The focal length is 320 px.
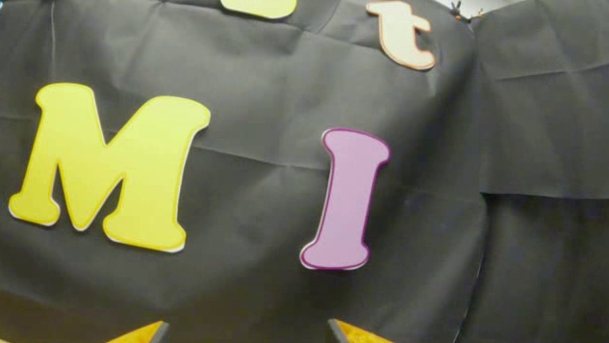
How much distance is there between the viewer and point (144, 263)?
0.465 metres

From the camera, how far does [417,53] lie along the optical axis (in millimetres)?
762

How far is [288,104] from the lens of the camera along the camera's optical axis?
2.040 feet

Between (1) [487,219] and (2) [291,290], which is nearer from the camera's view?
(2) [291,290]

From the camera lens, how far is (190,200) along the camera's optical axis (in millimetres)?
513

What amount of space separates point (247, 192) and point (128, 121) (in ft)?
0.889

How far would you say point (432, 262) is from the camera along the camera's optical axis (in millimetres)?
656

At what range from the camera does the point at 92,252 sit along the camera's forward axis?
430 mm

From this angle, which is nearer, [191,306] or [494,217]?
[191,306]

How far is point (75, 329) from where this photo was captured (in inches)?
15.21

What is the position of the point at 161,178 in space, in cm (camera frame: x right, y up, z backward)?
(-25.0, -1.1, -49.9)

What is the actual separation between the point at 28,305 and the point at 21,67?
0.572 m

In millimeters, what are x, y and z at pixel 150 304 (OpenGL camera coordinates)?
(-271, -272, -454)

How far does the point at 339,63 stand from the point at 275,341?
0.711 meters

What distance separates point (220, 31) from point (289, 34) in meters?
0.161

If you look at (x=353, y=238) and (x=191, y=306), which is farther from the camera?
(x=353, y=238)

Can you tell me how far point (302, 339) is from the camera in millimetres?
550

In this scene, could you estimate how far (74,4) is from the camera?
0.486m

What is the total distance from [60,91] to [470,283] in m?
1.075

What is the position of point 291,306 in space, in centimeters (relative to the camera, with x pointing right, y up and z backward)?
(-1.6, -29.7, -54.8)

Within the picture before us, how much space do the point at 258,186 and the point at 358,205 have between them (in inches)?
7.93
